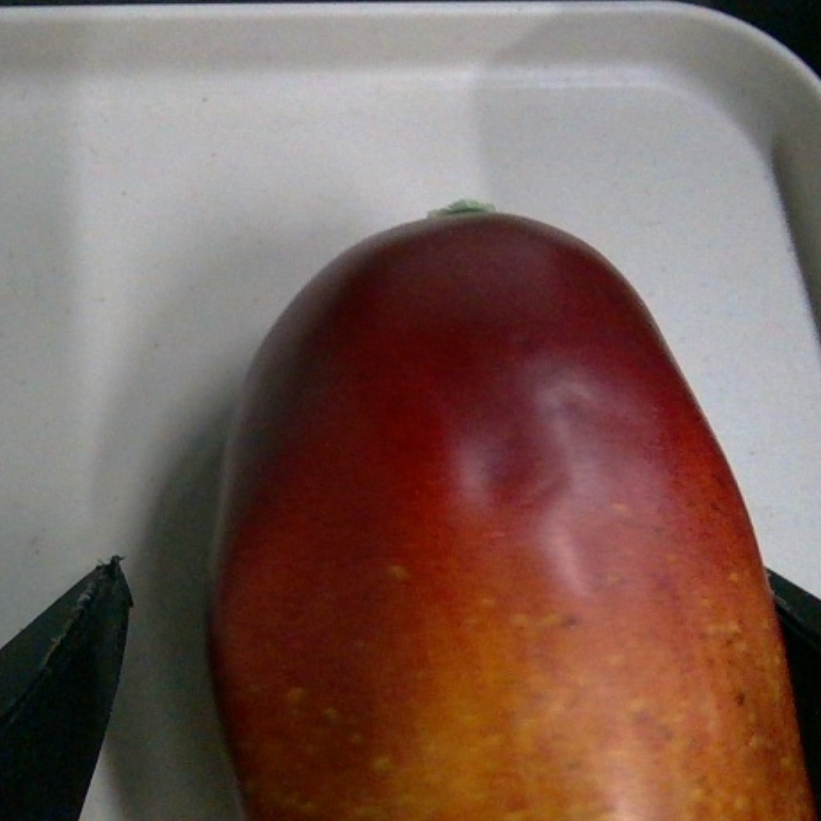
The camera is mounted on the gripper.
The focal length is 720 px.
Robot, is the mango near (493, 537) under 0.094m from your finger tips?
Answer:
yes
